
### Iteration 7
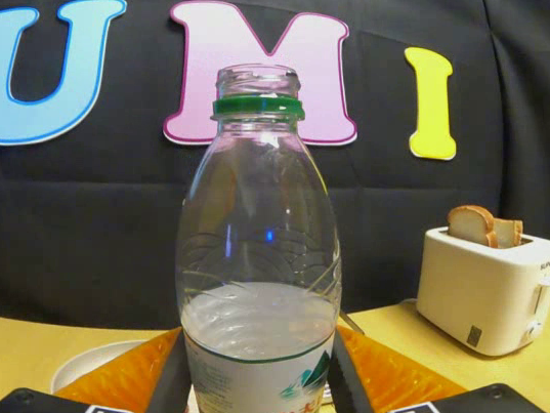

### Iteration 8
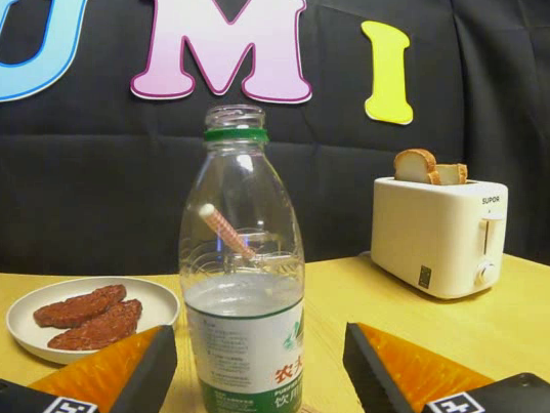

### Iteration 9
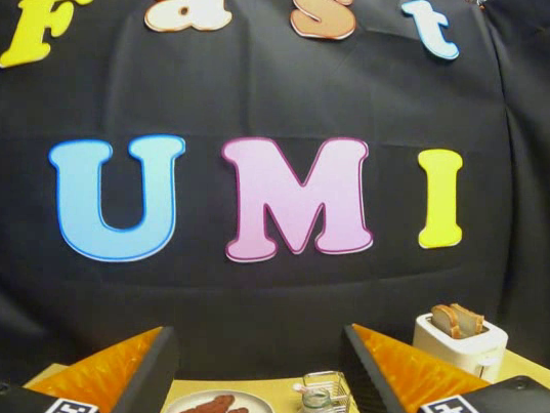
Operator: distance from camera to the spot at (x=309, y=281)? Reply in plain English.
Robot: I'd estimate 72.0 centimeters.
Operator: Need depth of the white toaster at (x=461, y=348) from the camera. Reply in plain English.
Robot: Looks like 45.7 centimeters.
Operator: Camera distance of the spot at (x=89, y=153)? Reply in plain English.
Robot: That's 63.7 centimeters.
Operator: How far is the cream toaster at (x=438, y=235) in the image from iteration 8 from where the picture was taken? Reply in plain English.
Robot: Roughly 37.9 centimeters from the viewpoint.
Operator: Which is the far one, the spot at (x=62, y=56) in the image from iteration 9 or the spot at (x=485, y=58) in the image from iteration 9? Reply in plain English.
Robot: The spot at (x=485, y=58) in the image from iteration 9 sits farther back.
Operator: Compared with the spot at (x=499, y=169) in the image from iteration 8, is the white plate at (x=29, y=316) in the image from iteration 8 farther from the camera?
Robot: Nope
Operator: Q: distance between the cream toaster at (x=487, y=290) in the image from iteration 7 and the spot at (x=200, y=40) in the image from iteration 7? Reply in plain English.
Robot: The distance is about 58.5 centimeters.
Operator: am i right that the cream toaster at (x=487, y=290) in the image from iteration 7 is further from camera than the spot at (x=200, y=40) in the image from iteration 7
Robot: Nope
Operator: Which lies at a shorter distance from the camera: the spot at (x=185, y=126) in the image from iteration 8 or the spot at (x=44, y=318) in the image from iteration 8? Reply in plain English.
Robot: The spot at (x=44, y=318) in the image from iteration 8 is closer to the camera.
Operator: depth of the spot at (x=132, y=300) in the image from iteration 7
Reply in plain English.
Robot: It's 48.0 centimeters away.
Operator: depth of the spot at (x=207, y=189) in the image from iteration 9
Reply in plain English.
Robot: 68.6 centimeters from the camera.
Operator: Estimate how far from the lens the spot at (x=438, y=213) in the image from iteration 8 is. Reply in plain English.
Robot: It's 37.6 centimeters away.
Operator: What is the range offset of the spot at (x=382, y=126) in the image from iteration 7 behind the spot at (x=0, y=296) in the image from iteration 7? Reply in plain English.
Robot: The spot at (x=382, y=126) in the image from iteration 7 sits 19.2 centimeters further back.
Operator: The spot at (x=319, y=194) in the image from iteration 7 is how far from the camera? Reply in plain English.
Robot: 11.2 centimeters.
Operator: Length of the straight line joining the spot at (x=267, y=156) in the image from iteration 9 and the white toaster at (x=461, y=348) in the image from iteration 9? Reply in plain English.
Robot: Best guess: 58.1 centimeters.
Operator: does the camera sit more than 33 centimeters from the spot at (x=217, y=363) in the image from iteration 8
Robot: Nope
